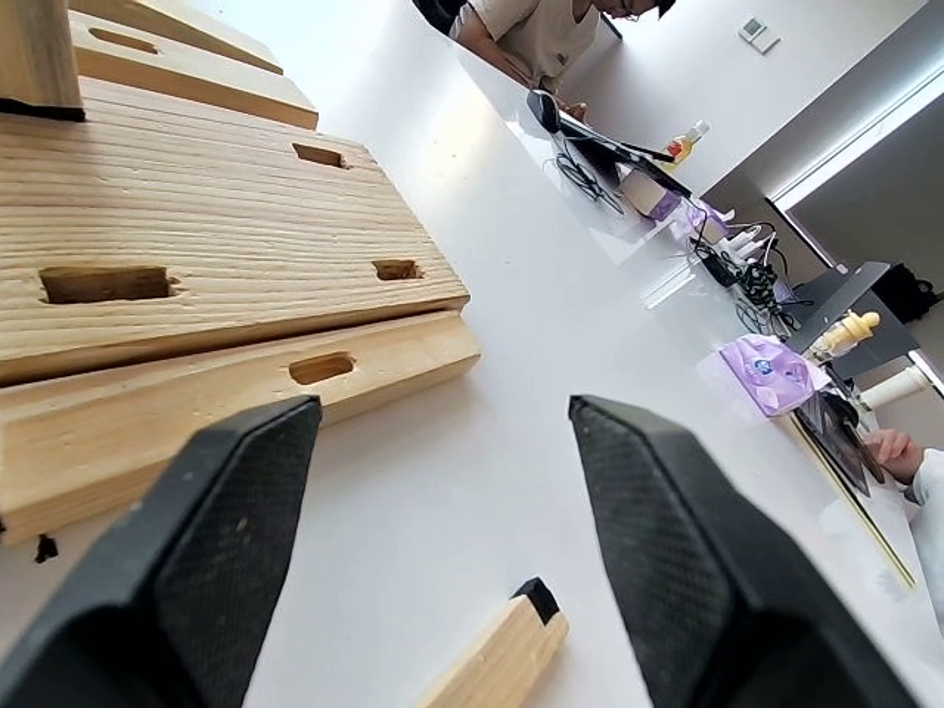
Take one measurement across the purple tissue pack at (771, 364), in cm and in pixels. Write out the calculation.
Actual size ≈ 11.8 cm
Endpoints: (749, 335), (801, 403)
Size in the image = sqrt((801 - 749)^2 + (403 - 335)^2) = 86 px
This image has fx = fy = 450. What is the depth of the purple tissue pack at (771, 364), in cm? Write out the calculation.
Distance = focal length * actual size / size in the image = 450 * 11.8 / 86 = 61.7 cm
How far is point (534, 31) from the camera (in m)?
1.22
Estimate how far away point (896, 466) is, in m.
0.97
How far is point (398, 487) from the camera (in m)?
0.19
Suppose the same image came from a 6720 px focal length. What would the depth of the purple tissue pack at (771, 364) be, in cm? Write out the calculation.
Distance = focal length * actual size / size in the image = 6720 * 11.8 / 86 = 922.0 cm
